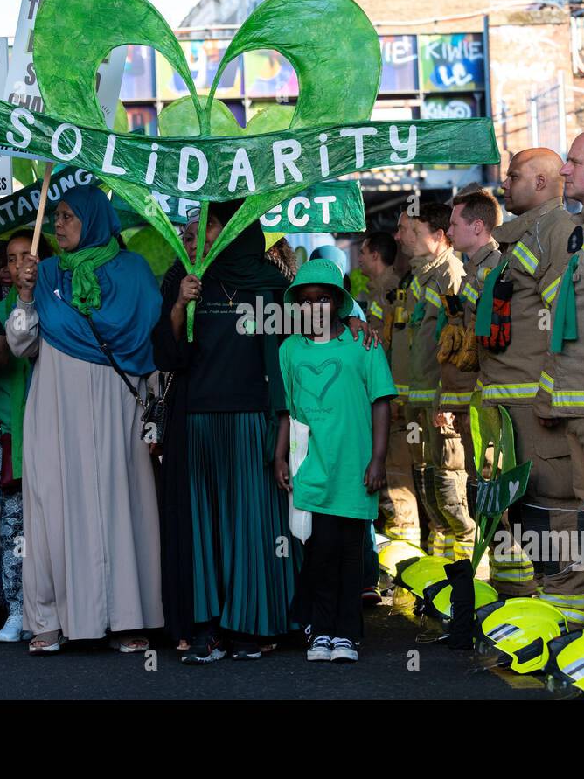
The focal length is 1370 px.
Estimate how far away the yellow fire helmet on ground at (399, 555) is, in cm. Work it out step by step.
Edge pixels: (382, 570), (418, 547)
True size ≈ 30.4 cm
Apparent size = √((418 − 382)² + (570 − 547)²) = 43 px
Depth = focal length × true size ÷ apparent size = 1370 × 30.4 ÷ 43 = 968.6 cm
